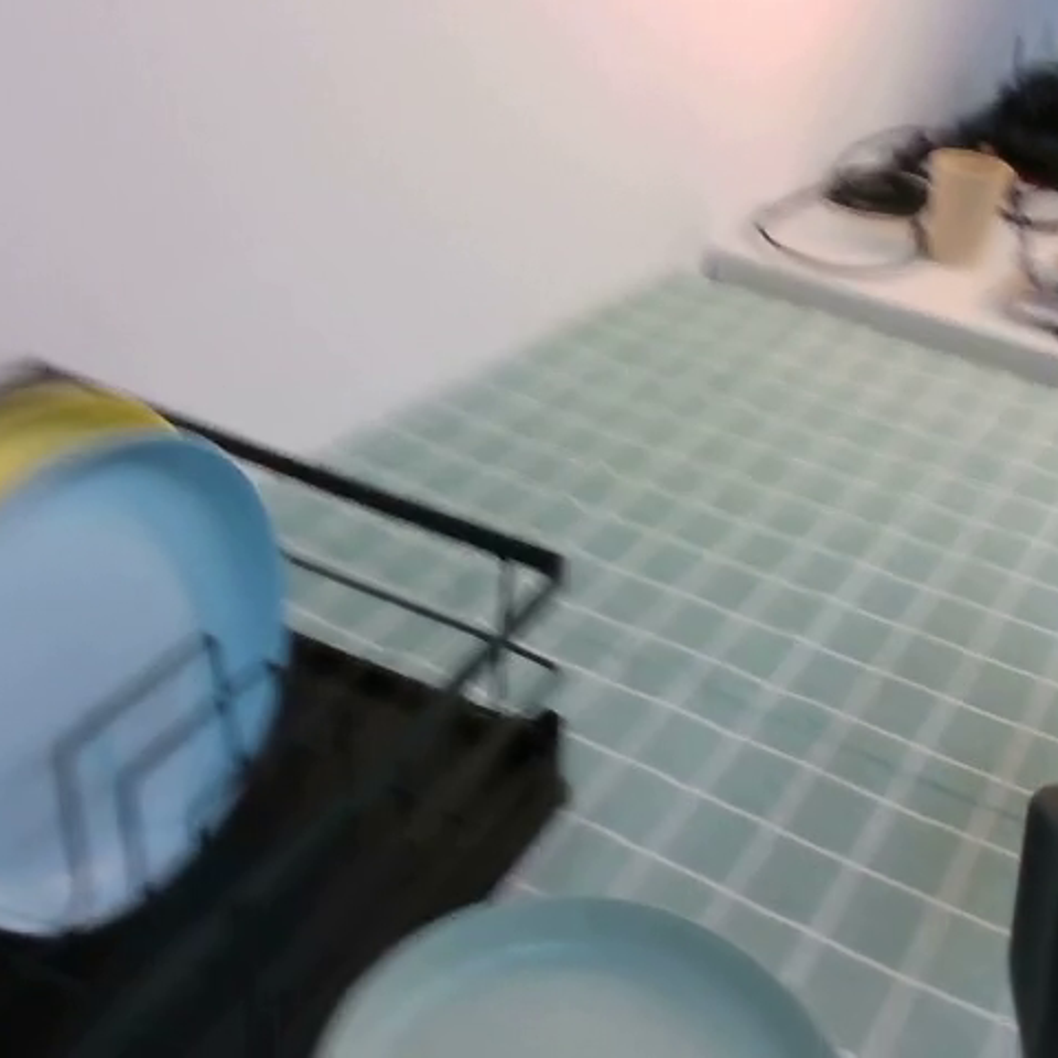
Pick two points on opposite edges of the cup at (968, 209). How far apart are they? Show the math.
Physical span ≈ 7.0 cm
Edges: (928, 204), (998, 213)
Span in pixels = √((998 - 928)² + (213 - 204)²) = 71 px
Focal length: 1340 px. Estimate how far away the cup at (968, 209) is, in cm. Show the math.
Depth = focal length · physical span / span in pixels = 1340 · 7.0 / 71 = 132.1 cm
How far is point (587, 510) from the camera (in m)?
0.863
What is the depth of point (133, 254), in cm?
72.1
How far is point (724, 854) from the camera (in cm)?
60.3
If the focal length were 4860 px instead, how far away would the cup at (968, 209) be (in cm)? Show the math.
Depth = focal length · physical span / span in pixels = 4860 · 7.0 / 71 = 479.2 cm
